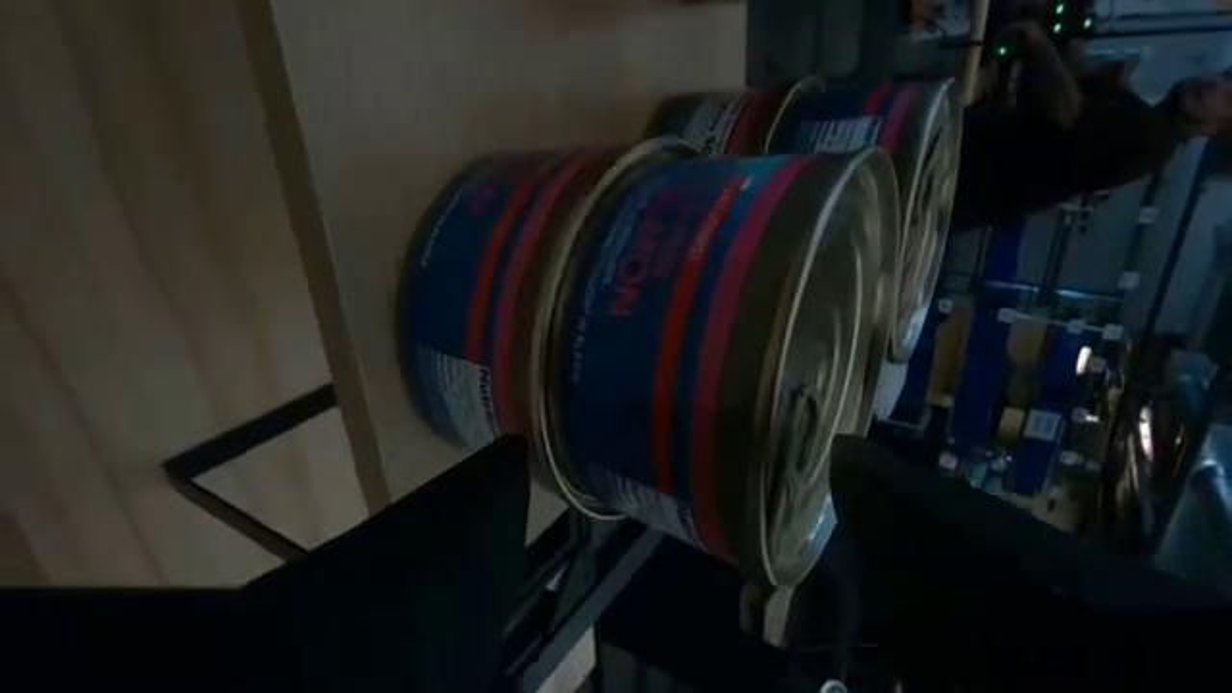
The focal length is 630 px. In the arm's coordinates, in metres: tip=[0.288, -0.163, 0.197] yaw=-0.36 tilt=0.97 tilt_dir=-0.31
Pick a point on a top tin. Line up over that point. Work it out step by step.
Top tin: pixel (742, 330)
Spot straight below the gripper: (680, 456)
Error right in the picture ≈ 0.008 m
Error up in the picture ≈ 0.022 m
Picture right, in the arm's axes = (cos(yaw), sin(yaw)) = (cos(-0.36), sin(-0.36)) = (0.936, -0.352)
Picture up, in the arm's axes = (-sin(yaw), cos(yaw)) = (0.352, 0.936)
Move = error right × picture right + error up × picture up = 0.008 × (0.936, -0.352) + 0.022 × (0.352, 0.936) = (0.015, 0.018) m
Target = tip + move = (0.288, -0.163) + (0.015, 0.018) = (0.303, -0.145) m
Length of the move = √(0.015² + 0.018²) = 0.023 m
Already lined up (within 0.02 m)? 0.023 ≥ 0.02, so no
